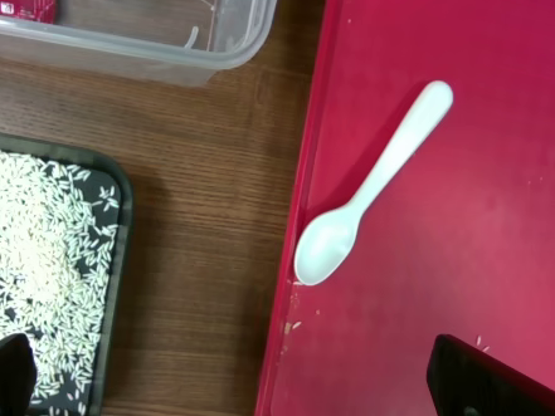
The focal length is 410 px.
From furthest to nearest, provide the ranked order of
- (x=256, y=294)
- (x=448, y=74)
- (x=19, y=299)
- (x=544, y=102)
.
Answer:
1. (x=544, y=102)
2. (x=448, y=74)
3. (x=256, y=294)
4. (x=19, y=299)

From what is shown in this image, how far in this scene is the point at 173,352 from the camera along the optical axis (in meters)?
0.25

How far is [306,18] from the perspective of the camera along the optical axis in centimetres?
25.8

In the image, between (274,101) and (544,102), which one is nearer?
(274,101)

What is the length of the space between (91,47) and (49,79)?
0.06m

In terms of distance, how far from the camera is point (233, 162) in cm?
25.3

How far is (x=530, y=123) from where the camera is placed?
308 mm

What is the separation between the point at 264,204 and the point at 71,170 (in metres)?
0.12

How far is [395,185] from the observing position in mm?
283

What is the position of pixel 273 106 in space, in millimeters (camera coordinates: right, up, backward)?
(-3, 64, -257)

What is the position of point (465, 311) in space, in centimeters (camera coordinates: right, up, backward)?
(13.4, -7.4, -30.7)

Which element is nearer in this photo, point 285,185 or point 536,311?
point 285,185

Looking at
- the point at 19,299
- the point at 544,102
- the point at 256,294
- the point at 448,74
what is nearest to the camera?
the point at 19,299

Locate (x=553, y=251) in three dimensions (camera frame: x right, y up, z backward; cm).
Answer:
(20.4, -3.3, -32.4)

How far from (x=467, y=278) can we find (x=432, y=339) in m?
0.05

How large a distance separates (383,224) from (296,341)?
97 mm

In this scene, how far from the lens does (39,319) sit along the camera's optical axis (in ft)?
0.73

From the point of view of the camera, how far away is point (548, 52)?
1.007 ft

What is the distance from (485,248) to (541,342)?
93 mm

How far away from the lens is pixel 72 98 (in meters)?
0.22

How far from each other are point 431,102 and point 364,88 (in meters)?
0.04

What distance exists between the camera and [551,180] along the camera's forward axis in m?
0.32

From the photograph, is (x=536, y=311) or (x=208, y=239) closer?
(x=208, y=239)
